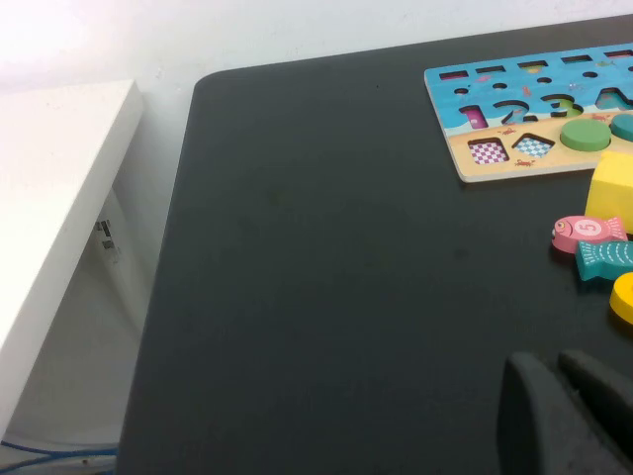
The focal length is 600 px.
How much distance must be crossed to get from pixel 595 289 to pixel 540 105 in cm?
21.0

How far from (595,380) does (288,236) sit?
31.9cm

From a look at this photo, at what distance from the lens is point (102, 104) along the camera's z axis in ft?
1.90

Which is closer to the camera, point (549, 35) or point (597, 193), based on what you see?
point (597, 193)

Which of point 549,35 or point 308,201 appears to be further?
point 549,35

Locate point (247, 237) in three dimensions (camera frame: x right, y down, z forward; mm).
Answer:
(-49, -4, 416)

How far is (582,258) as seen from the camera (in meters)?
0.35

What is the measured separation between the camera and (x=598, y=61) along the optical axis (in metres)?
0.54

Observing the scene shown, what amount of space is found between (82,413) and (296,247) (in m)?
0.59

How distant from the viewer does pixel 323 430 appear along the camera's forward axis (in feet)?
0.96

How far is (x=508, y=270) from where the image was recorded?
1.184 feet

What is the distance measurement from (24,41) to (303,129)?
12.44 inches

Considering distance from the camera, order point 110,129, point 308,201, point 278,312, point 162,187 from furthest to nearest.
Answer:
point 162,187, point 110,129, point 308,201, point 278,312

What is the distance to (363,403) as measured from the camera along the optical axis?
0.30m

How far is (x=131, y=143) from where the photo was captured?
694mm

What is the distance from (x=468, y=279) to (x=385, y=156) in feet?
0.49

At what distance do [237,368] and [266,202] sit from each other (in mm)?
154

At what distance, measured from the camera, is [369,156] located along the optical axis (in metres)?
0.48

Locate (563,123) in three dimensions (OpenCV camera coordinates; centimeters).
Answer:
(18.9, -9.3, 46.9)

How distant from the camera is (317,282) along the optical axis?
373 mm

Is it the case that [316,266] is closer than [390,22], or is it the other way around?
[316,266]

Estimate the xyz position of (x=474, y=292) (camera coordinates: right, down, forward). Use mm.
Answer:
(90, 29, 351)

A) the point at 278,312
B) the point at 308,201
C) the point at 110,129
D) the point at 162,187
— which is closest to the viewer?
the point at 278,312
